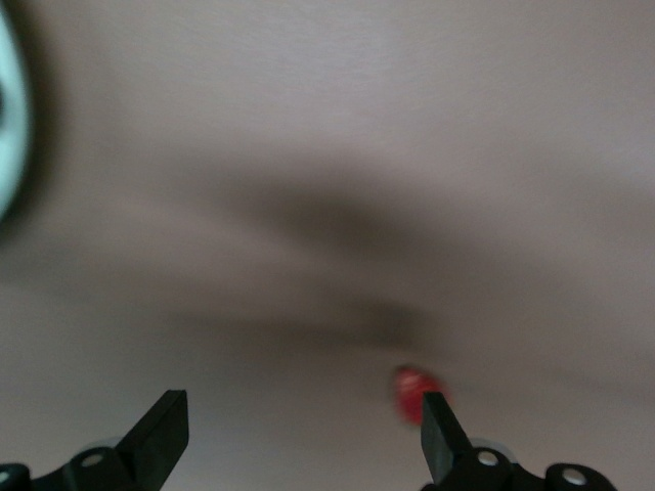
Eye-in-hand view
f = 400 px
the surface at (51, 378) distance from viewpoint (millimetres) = 251
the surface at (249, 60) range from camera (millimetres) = 195
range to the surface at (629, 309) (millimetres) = 241
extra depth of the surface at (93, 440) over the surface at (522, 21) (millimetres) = 75
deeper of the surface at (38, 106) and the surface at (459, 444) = surface at (38, 106)
